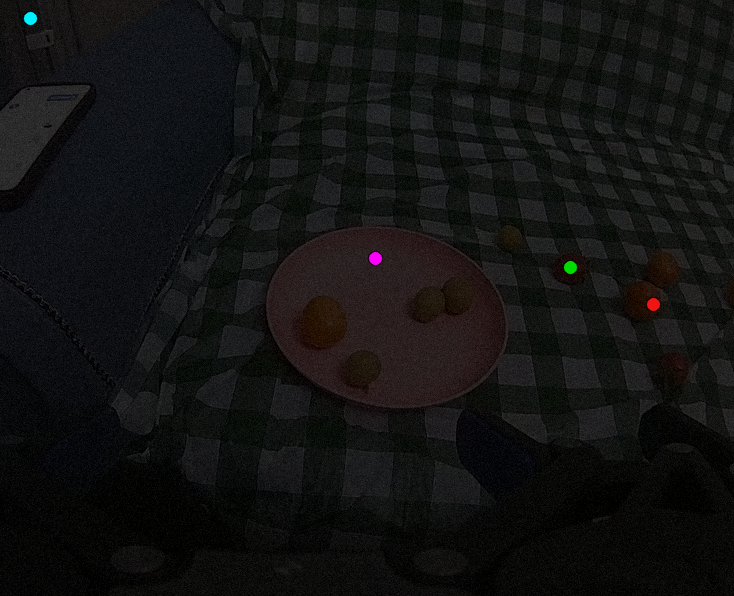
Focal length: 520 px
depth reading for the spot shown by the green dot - 0.499 m
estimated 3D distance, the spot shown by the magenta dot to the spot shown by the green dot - 0.202 m
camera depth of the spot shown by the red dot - 0.460 m
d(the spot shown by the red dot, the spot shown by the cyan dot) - 0.992 m
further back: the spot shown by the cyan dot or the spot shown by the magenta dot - the spot shown by the cyan dot
